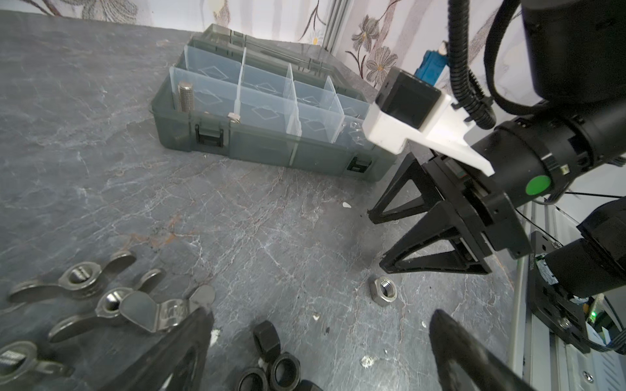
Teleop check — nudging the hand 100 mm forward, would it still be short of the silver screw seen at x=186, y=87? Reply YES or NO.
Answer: YES
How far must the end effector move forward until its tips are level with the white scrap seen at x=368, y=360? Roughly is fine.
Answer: 4 cm
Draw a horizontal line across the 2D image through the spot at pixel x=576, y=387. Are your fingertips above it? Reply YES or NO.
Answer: YES
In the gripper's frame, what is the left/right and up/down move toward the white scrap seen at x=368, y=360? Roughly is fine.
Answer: right by 4 cm / down by 11 cm
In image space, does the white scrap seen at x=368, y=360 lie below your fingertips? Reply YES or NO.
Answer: YES
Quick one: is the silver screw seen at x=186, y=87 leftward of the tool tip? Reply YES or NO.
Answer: YES
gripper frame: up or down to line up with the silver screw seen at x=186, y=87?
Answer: up
